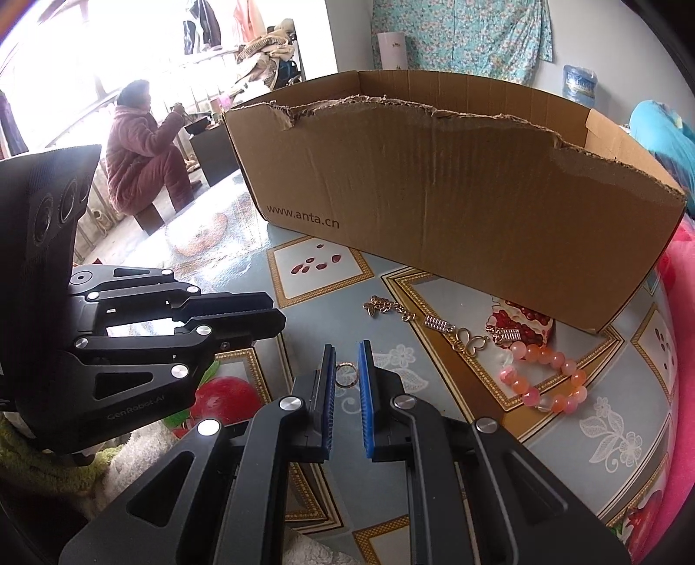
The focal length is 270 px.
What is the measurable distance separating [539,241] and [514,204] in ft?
0.085

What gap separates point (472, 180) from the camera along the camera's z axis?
11.1cm

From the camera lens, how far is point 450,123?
0.311 ft

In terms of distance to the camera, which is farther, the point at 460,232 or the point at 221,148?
the point at 221,148

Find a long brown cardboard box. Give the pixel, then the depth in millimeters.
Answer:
(435, 196), 131 millimeters

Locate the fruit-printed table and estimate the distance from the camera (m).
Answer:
[456, 400], 0.122 m

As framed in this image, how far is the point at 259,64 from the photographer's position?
4.530 ft

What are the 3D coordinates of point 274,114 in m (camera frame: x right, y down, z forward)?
(-0.045, -0.110, 0.140)

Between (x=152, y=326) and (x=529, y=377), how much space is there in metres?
0.278

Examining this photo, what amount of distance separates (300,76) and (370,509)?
95.74 inches

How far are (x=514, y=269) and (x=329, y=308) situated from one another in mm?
119

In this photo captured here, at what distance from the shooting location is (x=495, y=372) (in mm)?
127

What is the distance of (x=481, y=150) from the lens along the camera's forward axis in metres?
0.097

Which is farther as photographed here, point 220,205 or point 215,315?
point 220,205

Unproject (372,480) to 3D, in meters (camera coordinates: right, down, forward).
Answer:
(0.014, 0.091, 0.102)

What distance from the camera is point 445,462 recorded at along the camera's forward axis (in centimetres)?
5.3

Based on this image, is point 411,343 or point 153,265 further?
point 153,265

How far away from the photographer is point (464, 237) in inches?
5.51

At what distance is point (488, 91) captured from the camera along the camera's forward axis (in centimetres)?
21.1
